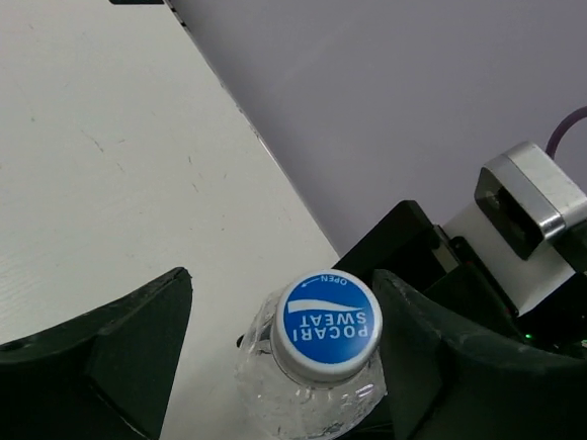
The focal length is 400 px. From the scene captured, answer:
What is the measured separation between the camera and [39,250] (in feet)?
1.26

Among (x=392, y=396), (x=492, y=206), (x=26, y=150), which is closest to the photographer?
(x=392, y=396)

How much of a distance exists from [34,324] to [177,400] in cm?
16.1

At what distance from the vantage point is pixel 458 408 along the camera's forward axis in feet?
0.23

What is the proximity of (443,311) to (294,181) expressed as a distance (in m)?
0.68

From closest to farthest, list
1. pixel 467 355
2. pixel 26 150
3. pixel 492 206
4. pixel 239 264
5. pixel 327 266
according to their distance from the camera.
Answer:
pixel 467 355 < pixel 492 206 < pixel 26 150 < pixel 239 264 < pixel 327 266

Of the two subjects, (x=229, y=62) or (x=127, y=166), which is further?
(x=229, y=62)

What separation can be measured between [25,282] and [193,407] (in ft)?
0.70

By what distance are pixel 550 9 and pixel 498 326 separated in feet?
1.60

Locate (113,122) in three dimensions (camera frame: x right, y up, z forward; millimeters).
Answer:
(-227, 123, 504)

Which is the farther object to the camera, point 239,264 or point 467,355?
point 239,264

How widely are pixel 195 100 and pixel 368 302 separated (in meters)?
0.56

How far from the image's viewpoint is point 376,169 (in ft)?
2.24

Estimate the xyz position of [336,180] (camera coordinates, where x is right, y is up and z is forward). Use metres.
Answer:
(0.078, 0.071, 0.726)

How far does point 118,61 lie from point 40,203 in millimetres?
249

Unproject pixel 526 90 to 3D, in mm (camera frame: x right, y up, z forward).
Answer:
(315, 175, 537)

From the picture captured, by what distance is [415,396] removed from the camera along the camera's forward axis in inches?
3.74

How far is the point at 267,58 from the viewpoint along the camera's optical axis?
0.69 metres

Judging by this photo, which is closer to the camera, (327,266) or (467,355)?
(467,355)

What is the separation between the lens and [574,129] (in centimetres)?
51.7

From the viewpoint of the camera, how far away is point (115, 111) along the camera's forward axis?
1.684 feet

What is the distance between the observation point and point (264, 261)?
1.936 feet

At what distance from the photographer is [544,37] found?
50.5 centimetres
